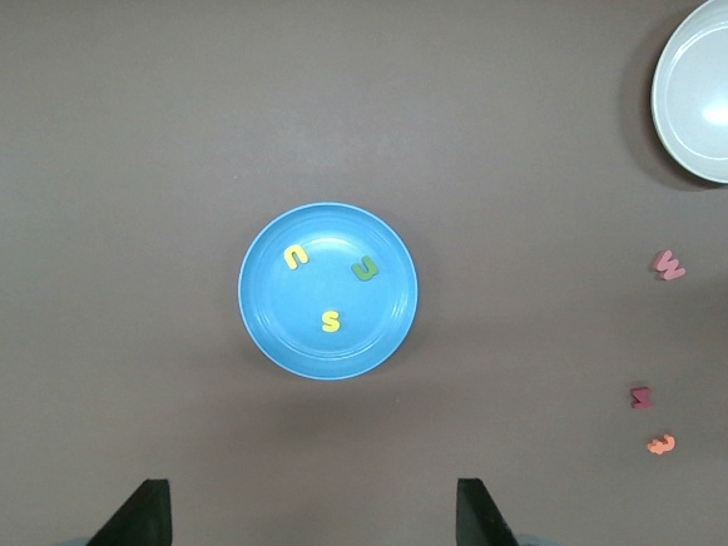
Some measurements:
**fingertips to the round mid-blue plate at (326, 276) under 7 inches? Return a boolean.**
False

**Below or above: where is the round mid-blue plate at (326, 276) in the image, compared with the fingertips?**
Above

